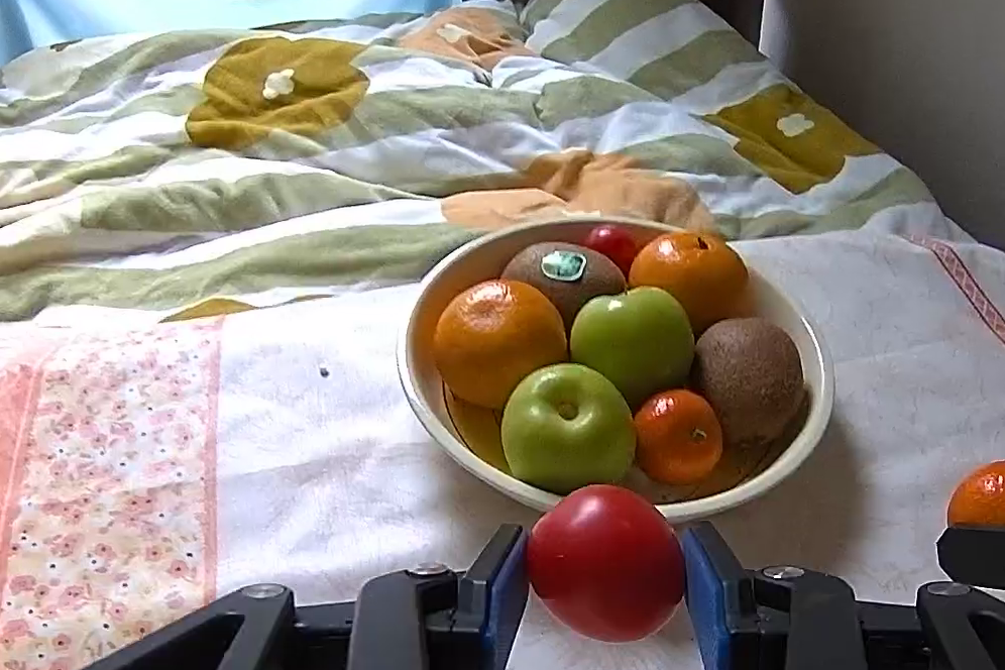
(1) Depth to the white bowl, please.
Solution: Around 38.7 centimetres.
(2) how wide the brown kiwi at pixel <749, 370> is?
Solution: About 4.9 centimetres across.
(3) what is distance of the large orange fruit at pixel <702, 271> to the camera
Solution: It's roughly 35.8 centimetres from the lens.
